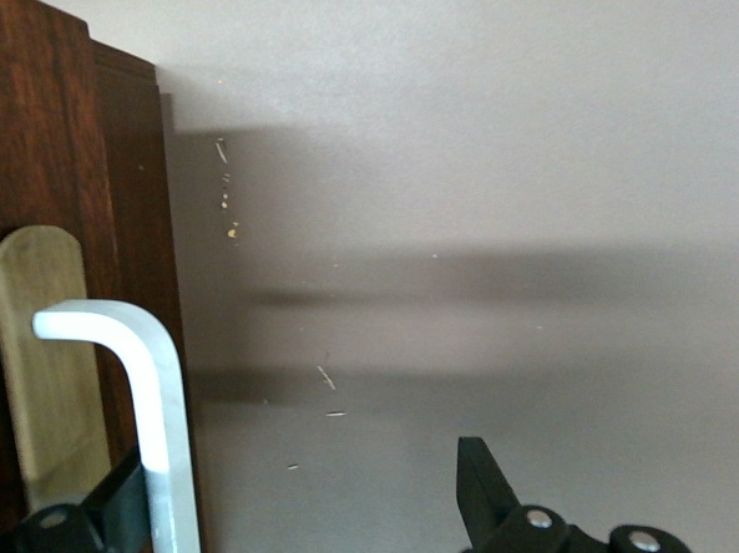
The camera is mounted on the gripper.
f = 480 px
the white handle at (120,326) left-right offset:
left by 0.05 meters
